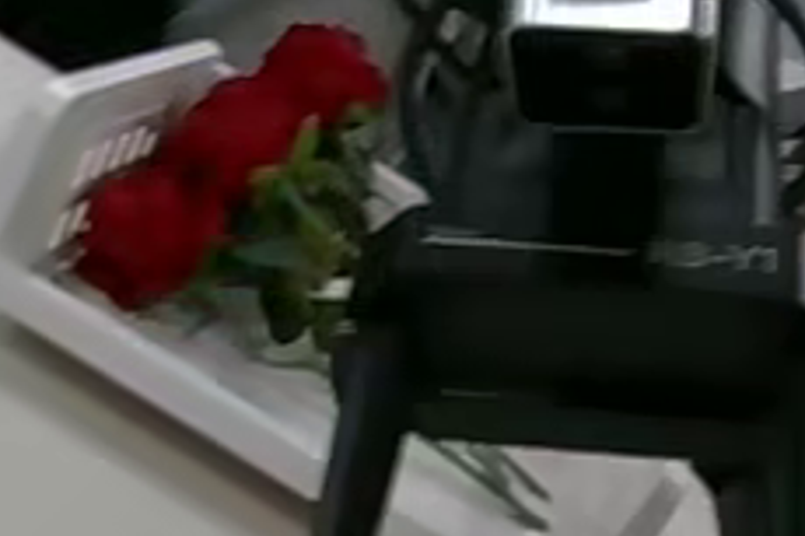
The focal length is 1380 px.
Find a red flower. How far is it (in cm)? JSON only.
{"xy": [320, 71], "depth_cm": 80.4}
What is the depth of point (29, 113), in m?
0.65
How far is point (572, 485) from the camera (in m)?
0.84
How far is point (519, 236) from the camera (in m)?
0.32
